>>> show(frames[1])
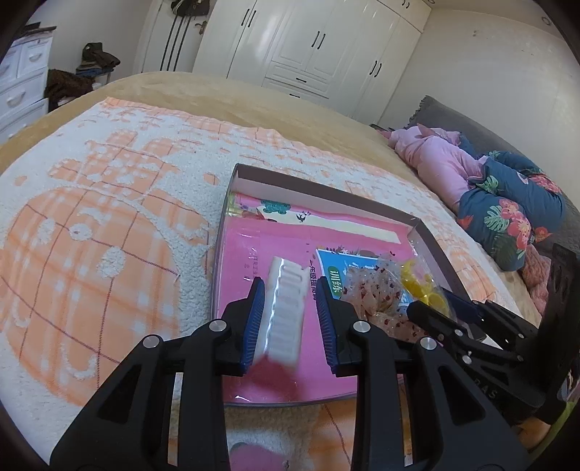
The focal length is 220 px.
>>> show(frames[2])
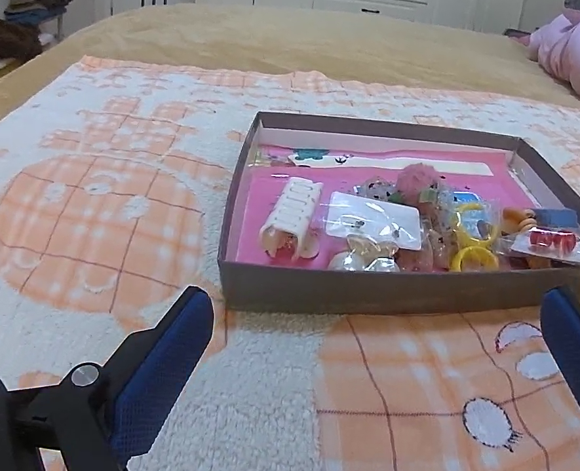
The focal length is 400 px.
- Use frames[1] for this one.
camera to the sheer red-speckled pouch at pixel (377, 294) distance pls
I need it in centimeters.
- about 17.1 cm
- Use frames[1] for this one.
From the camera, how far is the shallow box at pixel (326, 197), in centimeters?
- about 28.0 cm
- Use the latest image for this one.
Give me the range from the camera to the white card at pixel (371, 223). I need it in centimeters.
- about 26.0 cm
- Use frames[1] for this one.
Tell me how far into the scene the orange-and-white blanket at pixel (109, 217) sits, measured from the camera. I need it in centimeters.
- about 15.2 cm
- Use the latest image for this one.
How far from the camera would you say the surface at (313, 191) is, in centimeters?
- about 28.7 cm
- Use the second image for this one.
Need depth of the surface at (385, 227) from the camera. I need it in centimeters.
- about 25.9 cm
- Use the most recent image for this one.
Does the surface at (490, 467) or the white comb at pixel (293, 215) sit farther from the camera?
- the white comb at pixel (293, 215)
